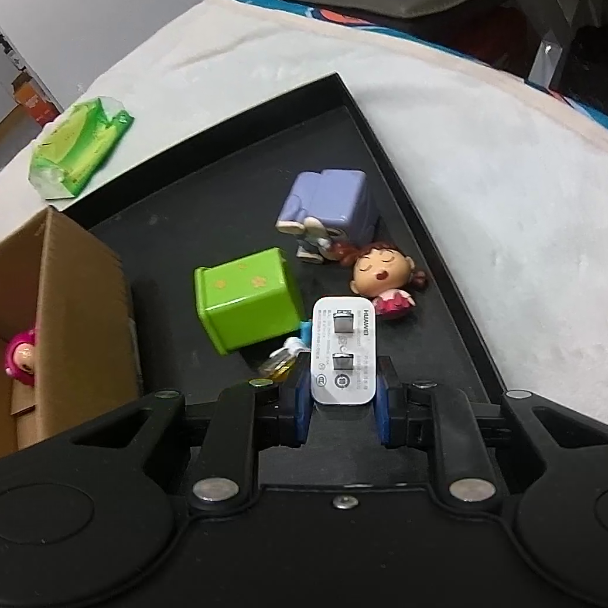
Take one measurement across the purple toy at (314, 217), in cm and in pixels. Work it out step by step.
True size: about 5.5 cm
Opposite edges: (278, 230), (371, 198)
Size in pixels = sqrt((371 - 278)^2 + (230 - 198)^2) = 98 px
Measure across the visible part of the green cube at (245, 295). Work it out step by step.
True size: about 4.4 cm
Opposite edges: (234, 261), (260, 340)
Size in pixels = sqrt((260 - 234)^2 + (340 - 261)^2) = 83 px
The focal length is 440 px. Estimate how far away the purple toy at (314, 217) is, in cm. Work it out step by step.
Distance = focal length * true size / size in pixels = 440 * 5.5 / 98 = 24.7 cm
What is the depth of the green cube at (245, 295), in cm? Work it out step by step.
Distance = focal length * true size / size in pixels = 440 * 4.4 / 83 = 23.3 cm
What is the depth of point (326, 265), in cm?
26.5
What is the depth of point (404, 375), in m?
0.217
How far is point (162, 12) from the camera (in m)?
1.306
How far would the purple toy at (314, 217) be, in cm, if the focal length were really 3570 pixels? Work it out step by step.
Distance = focal length * true size / size in pixels = 3570 * 5.5 / 98 = 200.4 cm
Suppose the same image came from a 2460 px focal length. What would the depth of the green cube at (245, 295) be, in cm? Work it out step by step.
Distance = focal length * true size / size in pixels = 2460 * 4.4 / 83 = 130.4 cm
